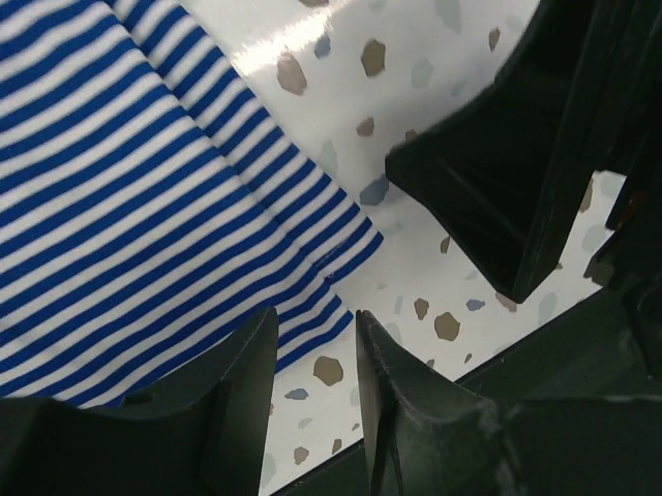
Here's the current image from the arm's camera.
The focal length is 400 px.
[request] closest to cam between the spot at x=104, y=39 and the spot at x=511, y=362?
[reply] The spot at x=104, y=39.
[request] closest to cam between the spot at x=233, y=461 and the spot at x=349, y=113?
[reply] The spot at x=233, y=461.
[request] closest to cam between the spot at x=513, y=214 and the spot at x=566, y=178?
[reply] The spot at x=566, y=178.
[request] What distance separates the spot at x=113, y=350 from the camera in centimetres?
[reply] 17.5 centimetres.
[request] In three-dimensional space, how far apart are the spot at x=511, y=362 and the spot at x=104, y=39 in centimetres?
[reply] 25.9 centimetres.
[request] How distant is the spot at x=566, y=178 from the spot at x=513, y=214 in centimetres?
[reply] 3.0 centimetres.
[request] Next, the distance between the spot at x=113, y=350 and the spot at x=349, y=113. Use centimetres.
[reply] 15.0 centimetres.
